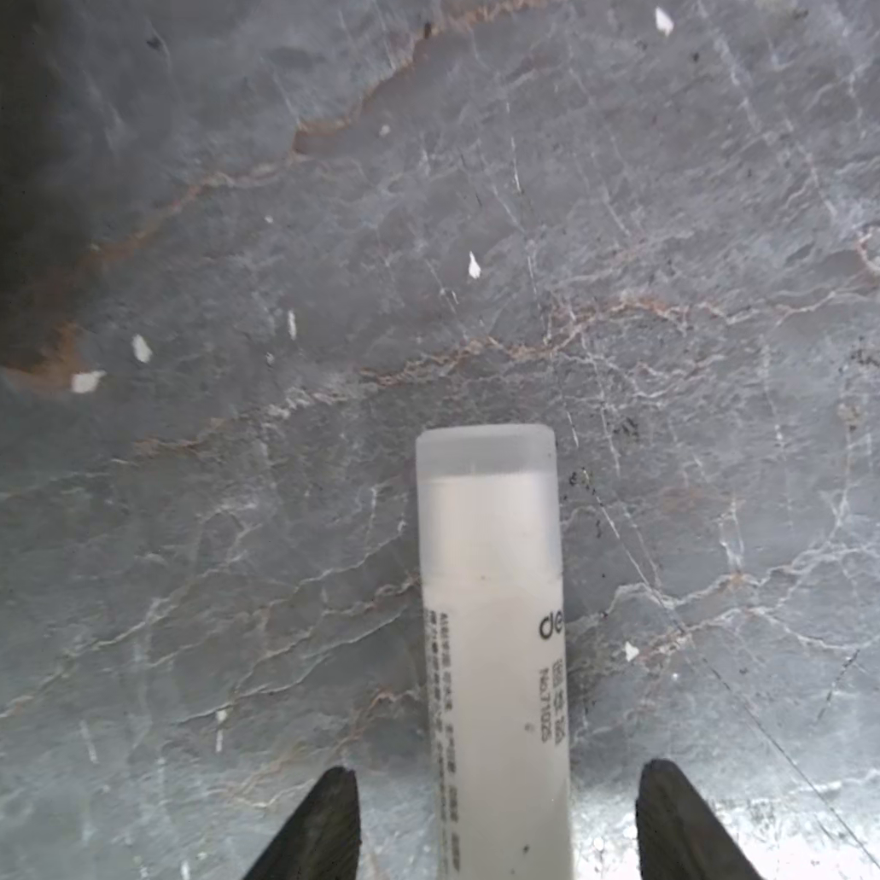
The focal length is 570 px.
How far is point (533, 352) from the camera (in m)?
0.116
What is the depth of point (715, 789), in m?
0.115
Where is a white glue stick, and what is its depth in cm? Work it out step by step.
Position in the image: (485, 471)
Endpoints: (429, 725), (567, 719)
Apparent span = sqrt((567 - 429)^2 + (725 - 719)^2) = 138 px
Actual span ≈ 2.4 cm
Depth = focal length * actual span / apparent span = 570 * 2.4 / 138 = 9.9 cm
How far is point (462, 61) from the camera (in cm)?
11.6
